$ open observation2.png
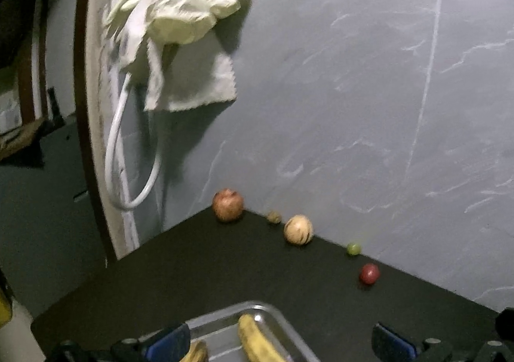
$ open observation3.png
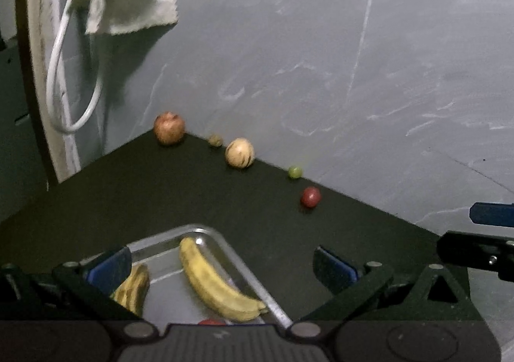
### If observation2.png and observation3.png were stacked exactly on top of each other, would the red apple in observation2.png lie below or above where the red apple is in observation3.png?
below

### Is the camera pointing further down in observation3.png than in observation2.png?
yes

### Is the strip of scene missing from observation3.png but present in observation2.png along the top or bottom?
top

